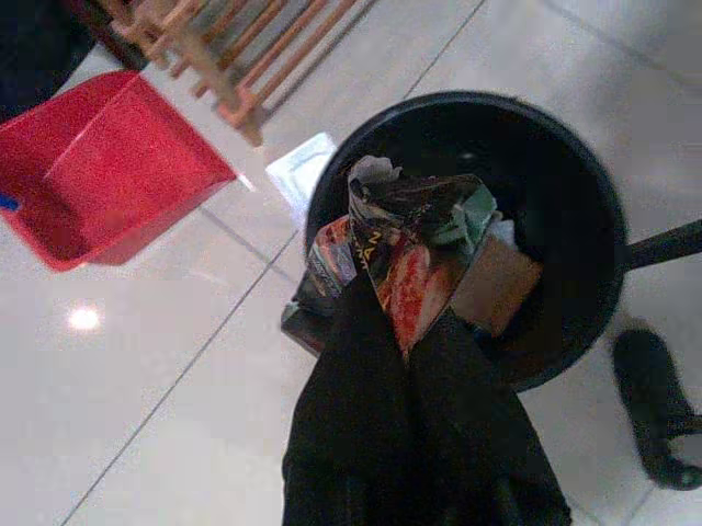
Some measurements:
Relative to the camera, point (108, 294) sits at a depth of 0.66 m.
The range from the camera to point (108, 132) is 0.70 m.
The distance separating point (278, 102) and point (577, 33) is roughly 0.46 m.
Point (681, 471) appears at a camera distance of 0.52 m.
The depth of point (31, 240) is 0.55 m.
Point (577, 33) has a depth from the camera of 0.66 m.
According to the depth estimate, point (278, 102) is 0.68 m from the camera.
